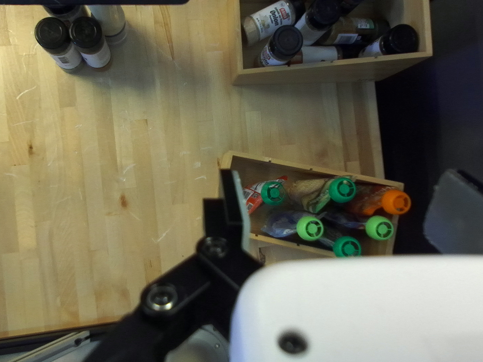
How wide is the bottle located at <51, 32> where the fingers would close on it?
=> It's about 1.4 in across.
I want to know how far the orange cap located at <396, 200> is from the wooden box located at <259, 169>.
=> They're about 8.5 in apart.
